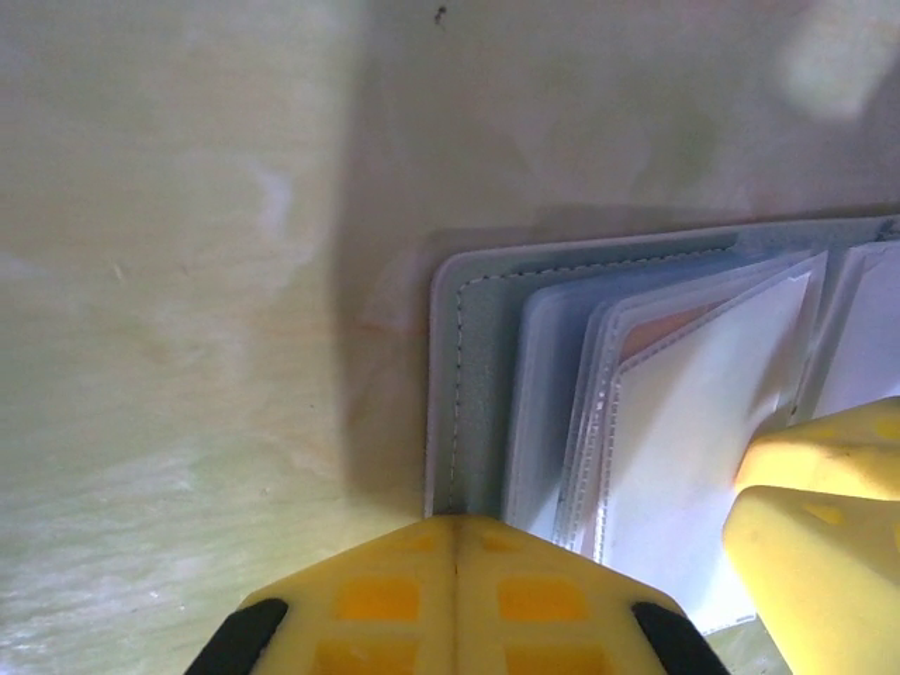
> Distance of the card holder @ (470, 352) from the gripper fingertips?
Estimated at 3.1 cm.
